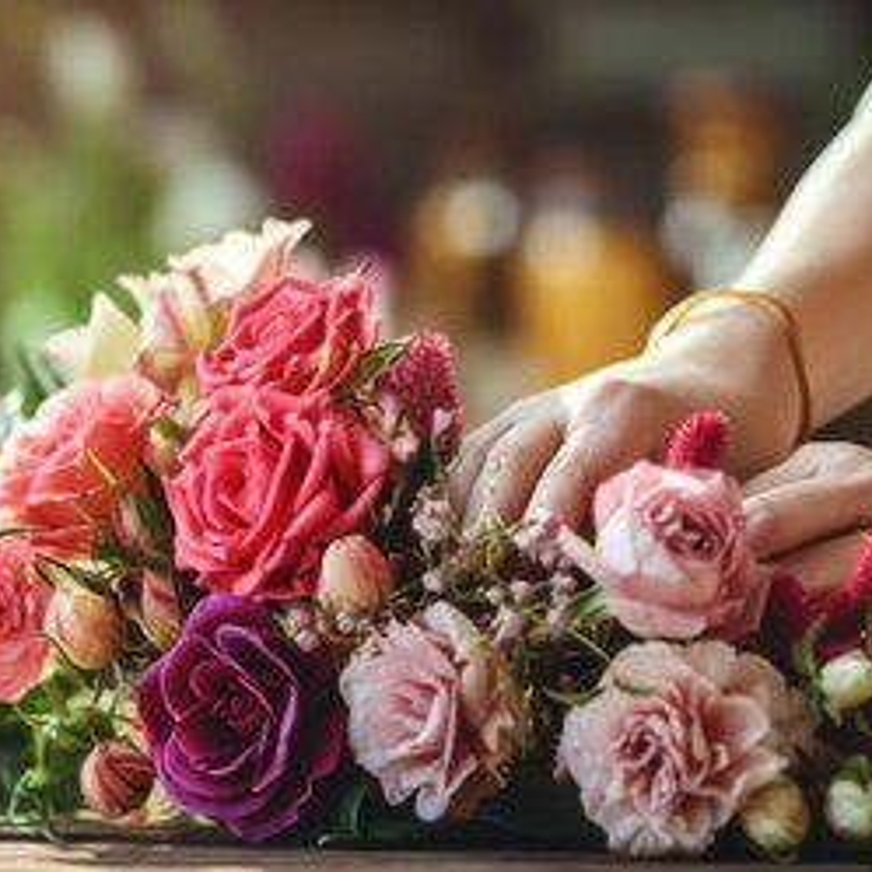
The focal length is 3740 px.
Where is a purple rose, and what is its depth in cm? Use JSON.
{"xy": [239, 719], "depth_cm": 119.6}
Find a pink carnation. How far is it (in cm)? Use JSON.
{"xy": [681, 744], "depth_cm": 112.5}
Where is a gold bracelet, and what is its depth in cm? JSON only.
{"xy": [786, 337], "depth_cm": 141.1}
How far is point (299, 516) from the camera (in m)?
1.189
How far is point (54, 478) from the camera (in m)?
1.216
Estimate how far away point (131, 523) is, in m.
1.232
